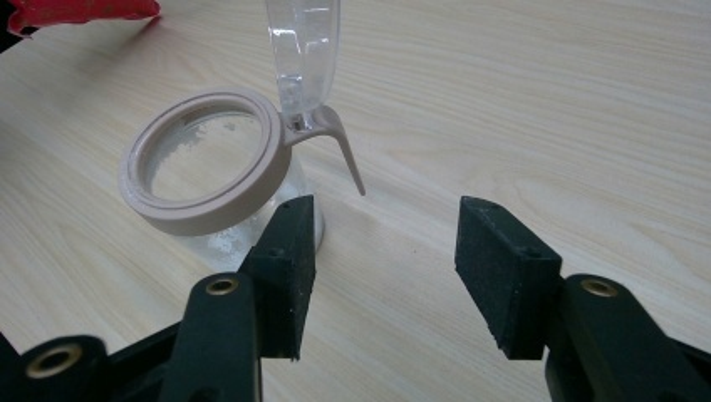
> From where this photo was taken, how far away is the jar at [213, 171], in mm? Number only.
182
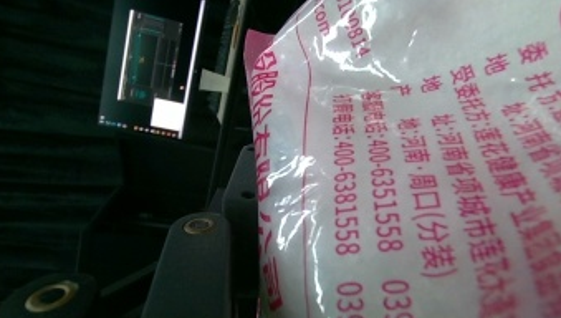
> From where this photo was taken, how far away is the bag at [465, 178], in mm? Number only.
75
